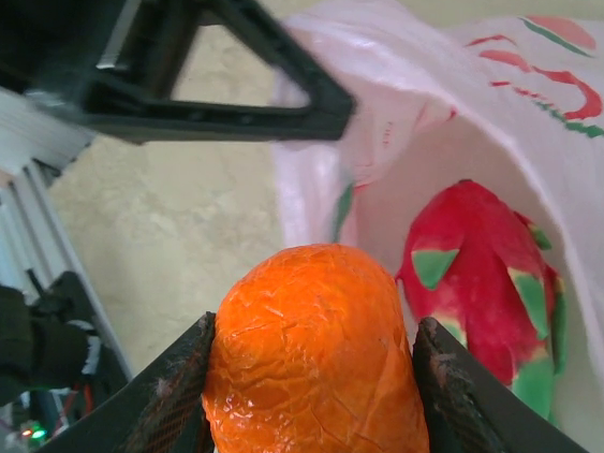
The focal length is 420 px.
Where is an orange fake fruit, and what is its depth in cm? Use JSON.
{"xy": [311, 378], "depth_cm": 7.4}
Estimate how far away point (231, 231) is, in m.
0.431
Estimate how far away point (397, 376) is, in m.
0.080
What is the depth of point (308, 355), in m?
0.075
